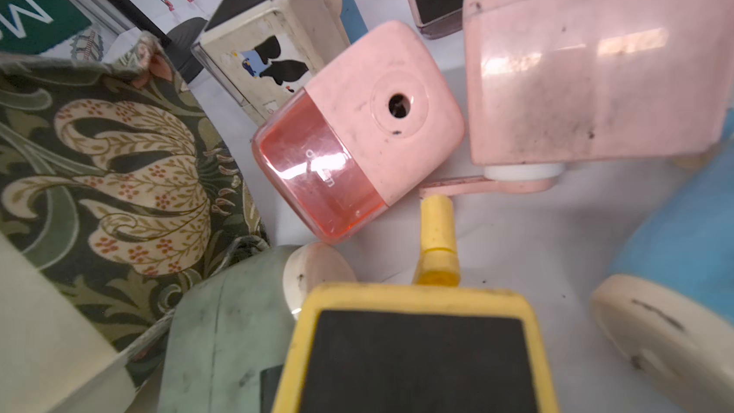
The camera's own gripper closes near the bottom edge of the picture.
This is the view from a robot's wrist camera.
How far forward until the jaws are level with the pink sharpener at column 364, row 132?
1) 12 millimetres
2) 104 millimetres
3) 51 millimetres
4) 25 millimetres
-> 3) 51 millimetres
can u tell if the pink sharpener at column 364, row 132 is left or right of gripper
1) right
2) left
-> 2) left
